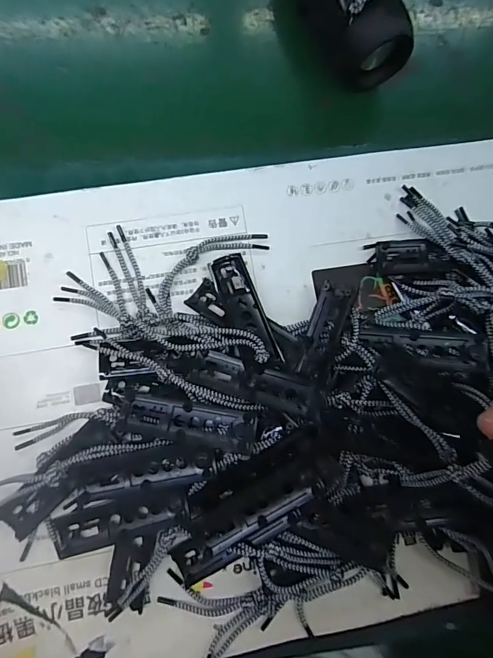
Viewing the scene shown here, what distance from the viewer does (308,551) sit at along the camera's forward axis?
30.0 cm

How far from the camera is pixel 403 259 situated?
33.2 cm

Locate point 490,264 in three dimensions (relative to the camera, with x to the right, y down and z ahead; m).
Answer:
(0.189, -0.051, 0.315)

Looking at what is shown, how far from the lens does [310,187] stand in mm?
345

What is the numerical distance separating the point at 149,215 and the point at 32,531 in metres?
0.26

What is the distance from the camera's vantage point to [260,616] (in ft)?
0.99

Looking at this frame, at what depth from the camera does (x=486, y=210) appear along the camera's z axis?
14.02 inches

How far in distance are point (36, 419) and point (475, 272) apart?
0.36 metres

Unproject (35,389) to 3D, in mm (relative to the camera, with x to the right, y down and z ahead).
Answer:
(-164, 46, 311)

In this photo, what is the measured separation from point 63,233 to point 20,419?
0.494 ft

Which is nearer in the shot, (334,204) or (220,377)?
(220,377)

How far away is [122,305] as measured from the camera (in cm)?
32.4

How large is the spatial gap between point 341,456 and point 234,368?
102 millimetres

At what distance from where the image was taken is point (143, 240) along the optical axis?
0.33m

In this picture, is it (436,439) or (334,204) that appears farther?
(334,204)

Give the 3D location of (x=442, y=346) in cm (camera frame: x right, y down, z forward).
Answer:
(14.5, 1.2, 29.9)

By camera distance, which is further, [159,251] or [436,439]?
[159,251]

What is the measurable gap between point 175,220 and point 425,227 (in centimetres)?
21.0

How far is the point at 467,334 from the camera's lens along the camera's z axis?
0.976ft

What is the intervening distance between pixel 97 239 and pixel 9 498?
0.678 ft

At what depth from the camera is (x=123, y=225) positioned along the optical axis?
1.080 feet
